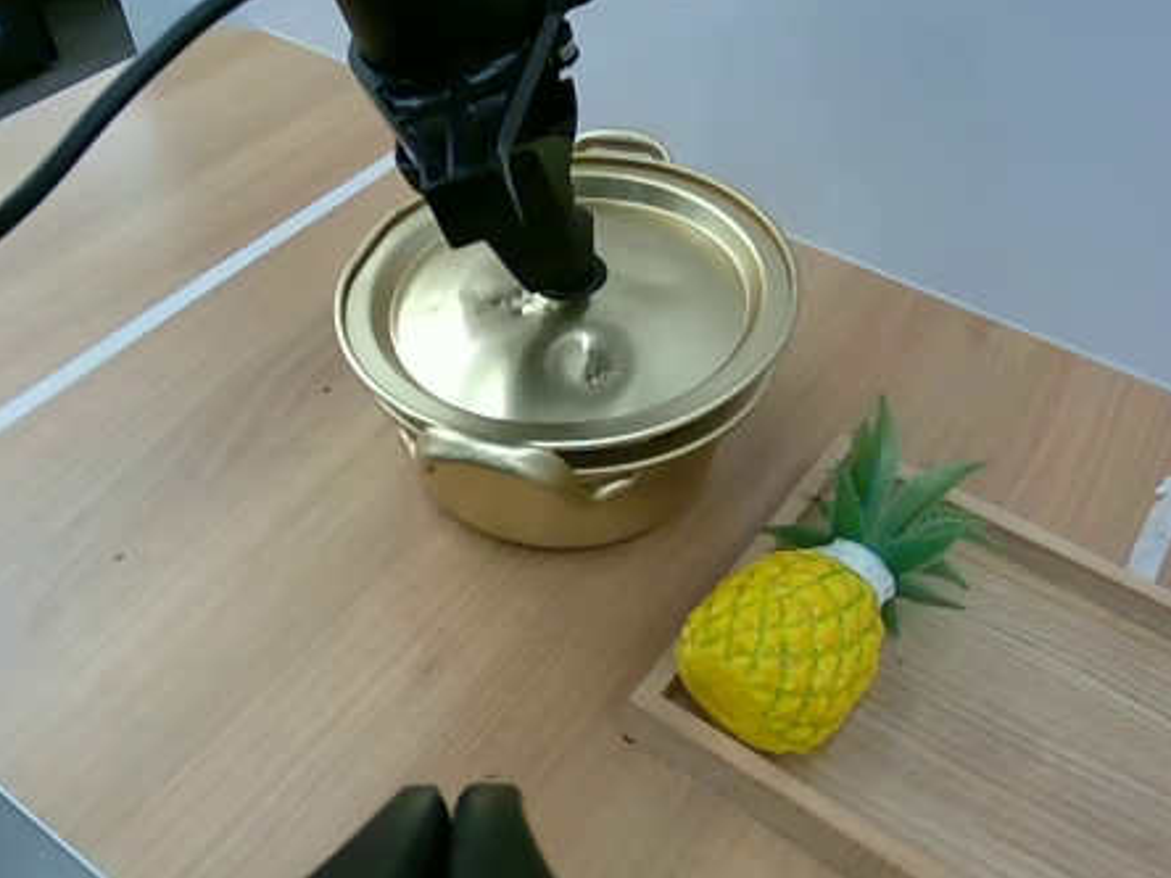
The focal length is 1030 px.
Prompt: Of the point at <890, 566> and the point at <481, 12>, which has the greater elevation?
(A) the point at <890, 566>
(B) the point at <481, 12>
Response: B

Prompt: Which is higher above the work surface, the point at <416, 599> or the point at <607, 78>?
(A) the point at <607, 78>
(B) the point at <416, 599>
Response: A

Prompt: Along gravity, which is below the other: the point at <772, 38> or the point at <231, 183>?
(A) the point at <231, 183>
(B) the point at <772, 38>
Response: A

